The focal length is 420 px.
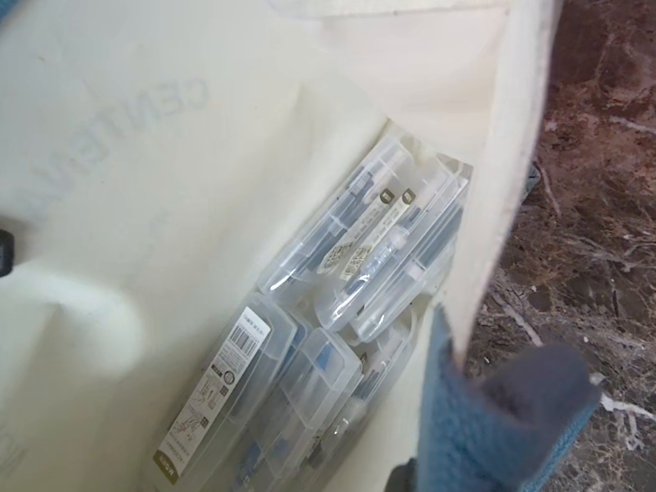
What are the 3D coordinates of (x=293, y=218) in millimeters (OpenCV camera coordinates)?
(-18, -16, 281)

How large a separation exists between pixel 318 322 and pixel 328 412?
0.053 metres

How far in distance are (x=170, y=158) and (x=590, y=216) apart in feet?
0.848

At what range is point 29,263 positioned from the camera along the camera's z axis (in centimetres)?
20.3

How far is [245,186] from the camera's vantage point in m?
0.247

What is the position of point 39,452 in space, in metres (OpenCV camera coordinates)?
(-0.135, 0.093, 0.243)

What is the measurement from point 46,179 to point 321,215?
5.56 inches

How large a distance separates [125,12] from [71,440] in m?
0.201

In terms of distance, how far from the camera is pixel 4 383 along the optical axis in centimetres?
21.7

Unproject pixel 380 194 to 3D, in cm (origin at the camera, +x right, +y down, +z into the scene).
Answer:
(3.7, -3.2, 28.1)

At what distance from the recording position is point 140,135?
7.76 inches

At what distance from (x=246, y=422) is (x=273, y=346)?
49mm

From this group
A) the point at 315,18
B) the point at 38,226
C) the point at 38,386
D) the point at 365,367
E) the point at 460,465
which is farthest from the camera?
the point at 365,367

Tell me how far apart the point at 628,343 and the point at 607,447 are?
6.5cm

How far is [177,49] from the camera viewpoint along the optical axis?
7.10 inches

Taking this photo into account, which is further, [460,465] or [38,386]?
[38,386]

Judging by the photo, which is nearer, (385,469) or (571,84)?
(385,469)

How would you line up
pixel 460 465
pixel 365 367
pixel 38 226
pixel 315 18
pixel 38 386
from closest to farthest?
pixel 460 465 < pixel 315 18 < pixel 38 226 < pixel 38 386 < pixel 365 367

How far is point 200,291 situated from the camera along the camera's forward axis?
0.878ft

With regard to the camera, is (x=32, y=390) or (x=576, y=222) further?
(x=576, y=222)

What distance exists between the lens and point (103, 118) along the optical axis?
0.603 ft

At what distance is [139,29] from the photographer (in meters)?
0.169

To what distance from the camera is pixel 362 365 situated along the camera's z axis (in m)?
0.275
